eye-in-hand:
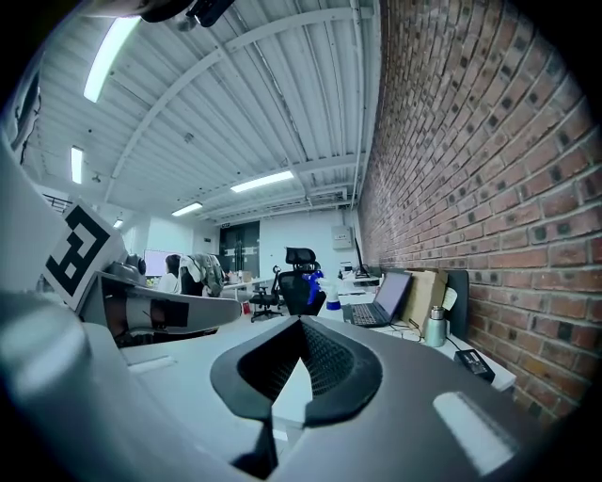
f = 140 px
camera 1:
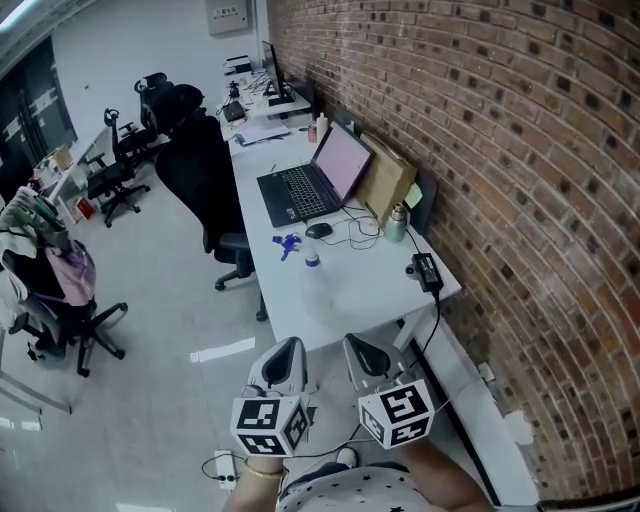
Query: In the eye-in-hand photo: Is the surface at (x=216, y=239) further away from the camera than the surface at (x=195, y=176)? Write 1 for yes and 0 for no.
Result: 1
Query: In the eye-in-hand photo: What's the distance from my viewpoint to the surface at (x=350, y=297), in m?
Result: about 1.15 m
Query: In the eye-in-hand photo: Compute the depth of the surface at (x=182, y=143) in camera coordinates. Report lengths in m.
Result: about 1.49 m
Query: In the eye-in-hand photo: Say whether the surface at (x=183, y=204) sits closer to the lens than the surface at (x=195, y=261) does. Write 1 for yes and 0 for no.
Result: 0
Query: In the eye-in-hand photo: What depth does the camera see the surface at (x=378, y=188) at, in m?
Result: about 1.58 m
